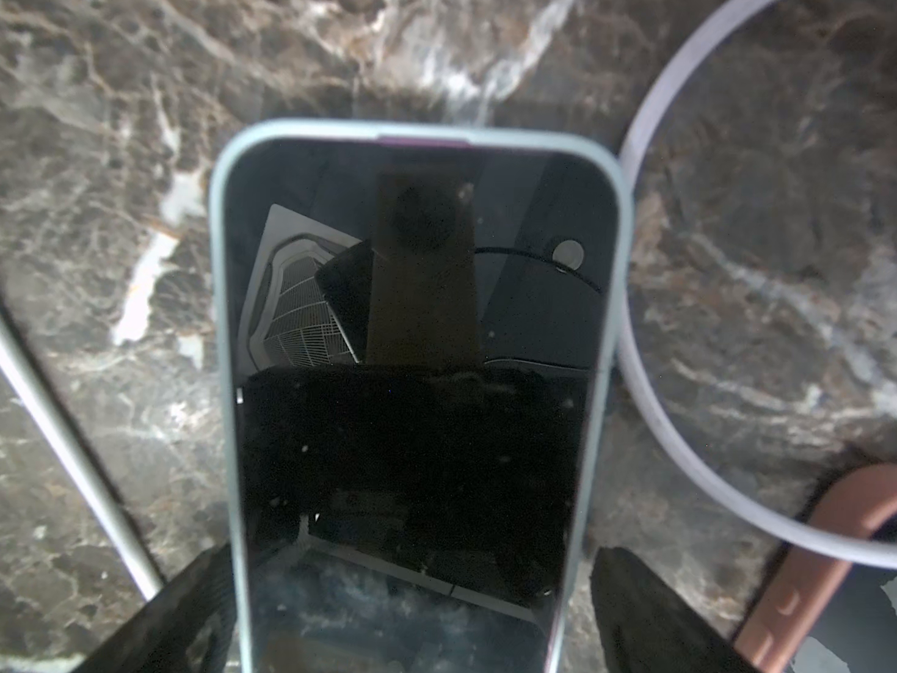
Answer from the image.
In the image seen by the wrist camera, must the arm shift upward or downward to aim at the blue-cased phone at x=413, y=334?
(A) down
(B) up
(B)
